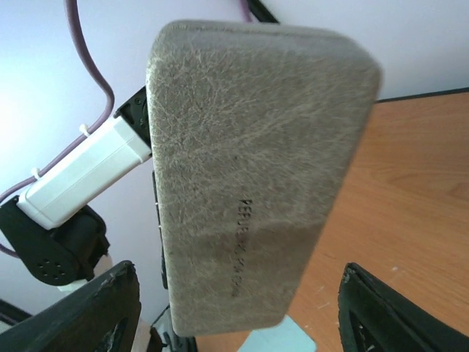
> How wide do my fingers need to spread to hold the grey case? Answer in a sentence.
A gripper closing on the grey case needs an opening of about 6.2cm.
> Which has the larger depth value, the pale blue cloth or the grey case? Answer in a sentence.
Depth comparison of the pale blue cloth and the grey case: the farther is the pale blue cloth.
